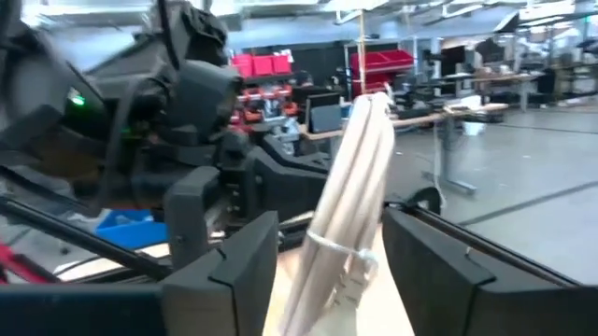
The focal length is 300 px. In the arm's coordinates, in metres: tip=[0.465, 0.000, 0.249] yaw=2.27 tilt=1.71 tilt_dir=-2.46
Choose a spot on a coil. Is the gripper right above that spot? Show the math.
Coil: at (353, 177)
Going straight down, the gripper lands at: (330, 229)
Error right in the picture ≈ 0.012 m
Error up in the picture ≈ 0.006 m
Picture right, in the arm's axes = (cos(yaw), sin(yaw)) = (cos(2.27), sin(2.27)) = (-0.644, 0.765)
Picture up, in the arm's axes = (-sin(yaw), cos(yaw)) = (-0.765, -0.644)
Move = error right × picture right + error up × picture up = 0.012 × (-0.644, 0.765) + 0.006 × (-0.765, -0.644) = (-0.012, 0.005) m
Goal = tip + move = (0.465, 0.000) + (-0.012, 0.005) = (0.453, 0.005) m
Distance to move = √((-0.012)² + 0.005²) = 0.013 m
Lined up (within 0.02 m)? 0.013 < 0.02, so yes
